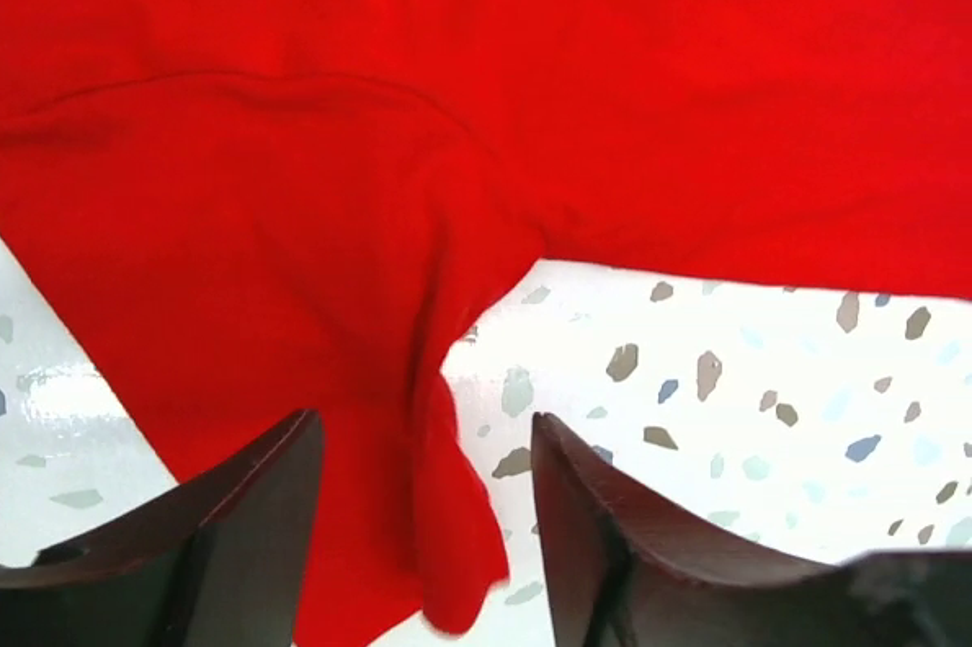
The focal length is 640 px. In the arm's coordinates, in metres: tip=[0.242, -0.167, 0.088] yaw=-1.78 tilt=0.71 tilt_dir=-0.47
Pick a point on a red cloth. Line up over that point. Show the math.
Red cloth: at (270, 151)
Spot straight below the gripper: (384, 353)
Offset right in the image ≈ -0.036 m
Offset up in the image ≈ 0.068 m
Image right, in the arm's axes = (cos(yaw), sin(yaw)) = (cos(-1.78), sin(-1.78)) = (-0.208, -0.978)
Image up, in the arm's axes = (-sin(yaw), cos(yaw)) = (0.978, -0.208)
Move = offset right · image right + offset up · image up = -0.036 · (-0.208, -0.978) + 0.068 · (0.978, -0.208) = (0.074, 0.021) m
New position = tip + move = (0.242, -0.167) + (0.074, 0.021) = (0.316, -0.146) m
Length of the move = √(0.074² + 0.021²) = 0.077 m
Lined up before moving (within 0.02 m)? 0.077 ≥ 0.02, so no
